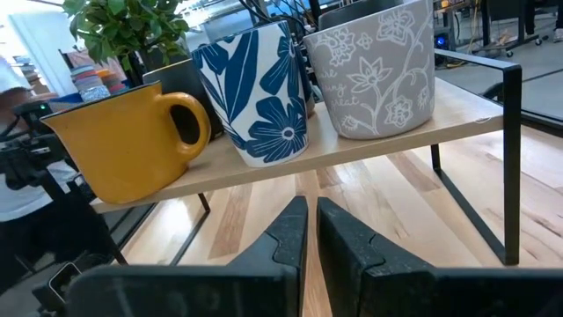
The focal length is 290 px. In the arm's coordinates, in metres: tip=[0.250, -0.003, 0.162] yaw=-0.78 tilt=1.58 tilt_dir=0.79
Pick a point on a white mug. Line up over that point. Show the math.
White mug: pixel (255, 97)
Going straight down, the gripper lands: below the image
Offset right in the image ≈ -0.026 m
Offset up in the image ≈ 0.133 m
Image right, in the arm's axes = (cos(yaw), sin(yaw)) = (cos(-0.78), sin(-0.78)) = (0.711, -0.703)
Image up, in the arm's axes = (-sin(yaw), cos(yaw)) = (0.703, 0.711)
Move = offset right × image right + offset up × image up = -0.026 × (0.711, -0.703) + 0.133 × (0.703, 0.711) = (0.075, 0.113) m
Target = tip + move = (0.250, -0.003) + (0.075, 0.113) = (0.325, 0.110) m
Distance to move = √(0.075² + 0.113²) = 0.136 m
Lined up to begin with (within 0.02 m)? 0.136 ≥ 0.02, so no
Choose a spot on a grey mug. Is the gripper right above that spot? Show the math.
Grey mug: pixel (374, 75)
Going straight down, the gripper lands: below the image
Offset right in the image ≈ 0.064 m
Offset up in the image ≈ 0.121 m
Image right, in the arm's axes = (cos(yaw), sin(yaw)) = (cos(-0.78), sin(-0.78)) = (0.711, -0.703)
Image up, in the arm's axes = (-sin(yaw), cos(yaw)) = (0.703, 0.711)
Move = offset right × image right + offset up × image up = 0.064 × (0.711, -0.703) + 0.121 × (0.703, 0.711) = (0.131, 0.041) m
Target = tip + move = (0.250, -0.003) + (0.131, 0.041) = (0.381, 0.038) m
Distance to move = √(0.131² + 0.041²) = 0.137 m
Lined up (within 0.02 m)? 0.137 ≥ 0.02, so no
